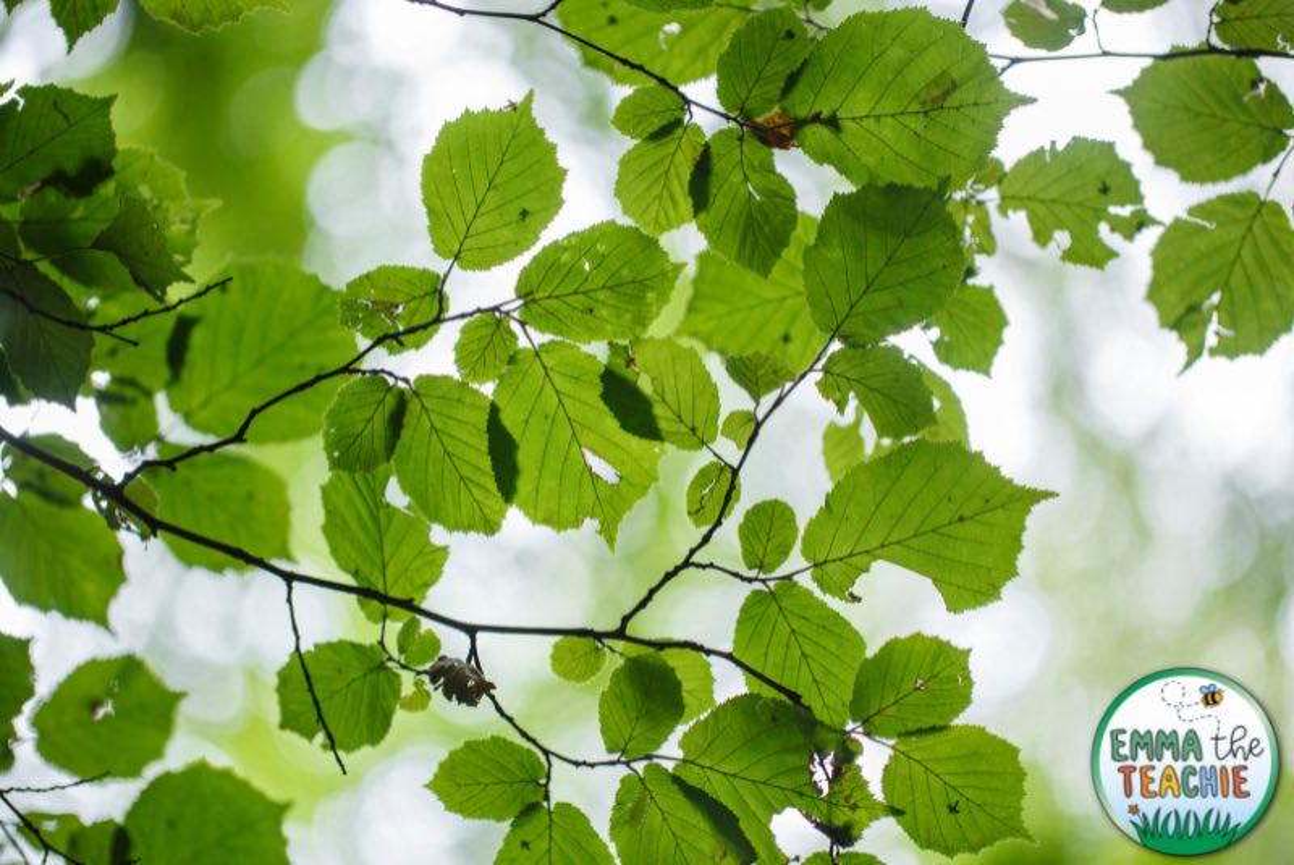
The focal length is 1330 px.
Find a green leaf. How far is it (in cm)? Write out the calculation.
Location: (924, 523)
Edge pixels: (804, 529), (1050, 497)
Span in the image = sqrt((1050 - 804)^2 + (529 - 497)^2) = 248 px
Physical span: about 8.3 cm
Distance from the camera = focal length * physical span / span in the image = 1330 * 8.3 / 248 = 44.5 cm
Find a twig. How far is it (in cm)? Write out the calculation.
Location: (311, 679)
Edge pixels: (283, 582), (342, 773)
Span in the image = sqrt((342 - 283)^2 + (773 - 582)^2) = 200 px
Physical span: about 6.8 cm
Distance from the camera = focal length * physical span / span in the image = 1330 * 6.8 / 200 = 45.2 cm
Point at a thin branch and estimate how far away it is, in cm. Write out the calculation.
Location: (727, 492)
Edge pixels: (626, 628), (833, 333)
Span in the image = sqrt((833 - 626)^2 + (628 - 333)^2) = 360 px
Physical span: about 11.7 cm
Distance from the camera = focal length * physical span / span in the image = 1330 * 11.7 / 360 = 43.2 cm
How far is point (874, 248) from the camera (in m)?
0.434
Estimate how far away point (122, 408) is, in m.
0.557
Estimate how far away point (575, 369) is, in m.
0.482
